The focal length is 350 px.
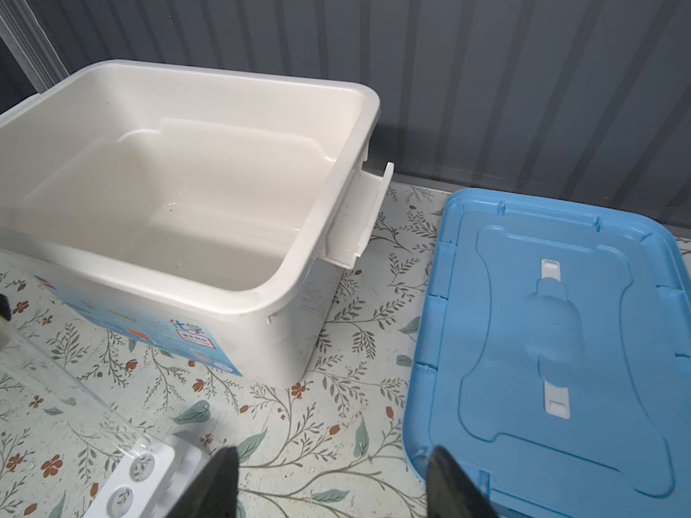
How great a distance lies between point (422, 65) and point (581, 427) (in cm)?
38.6

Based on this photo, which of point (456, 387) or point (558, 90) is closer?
point (456, 387)

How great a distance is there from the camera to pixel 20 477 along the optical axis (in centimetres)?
28.2

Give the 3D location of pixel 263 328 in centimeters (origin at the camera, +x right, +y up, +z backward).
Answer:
(-5.0, -4.0, -21.1)

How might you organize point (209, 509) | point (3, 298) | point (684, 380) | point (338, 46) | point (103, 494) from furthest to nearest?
point (338, 46), point (684, 380), point (103, 494), point (3, 298), point (209, 509)

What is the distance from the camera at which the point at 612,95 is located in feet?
1.26

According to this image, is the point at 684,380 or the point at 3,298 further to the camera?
the point at 684,380

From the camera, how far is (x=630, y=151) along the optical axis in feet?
1.36

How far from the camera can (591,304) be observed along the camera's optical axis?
361 millimetres

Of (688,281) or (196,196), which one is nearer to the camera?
(688,281)

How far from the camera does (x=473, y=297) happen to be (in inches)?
14.61

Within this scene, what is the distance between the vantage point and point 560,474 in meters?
0.27

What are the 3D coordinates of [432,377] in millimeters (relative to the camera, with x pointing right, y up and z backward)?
(78, -102, -323)

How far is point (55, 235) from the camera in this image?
35.2 centimetres

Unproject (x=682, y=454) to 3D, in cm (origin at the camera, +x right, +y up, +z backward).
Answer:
(25.8, -14.1, -27.6)

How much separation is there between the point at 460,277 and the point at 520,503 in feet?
0.65

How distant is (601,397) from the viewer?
30.5cm

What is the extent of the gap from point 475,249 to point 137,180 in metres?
0.42

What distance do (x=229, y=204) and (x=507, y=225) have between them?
13.72 inches

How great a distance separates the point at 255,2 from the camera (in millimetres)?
442

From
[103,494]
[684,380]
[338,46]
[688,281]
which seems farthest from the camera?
[338,46]

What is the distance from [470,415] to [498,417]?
0.90 inches

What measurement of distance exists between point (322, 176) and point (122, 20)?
17.10 inches
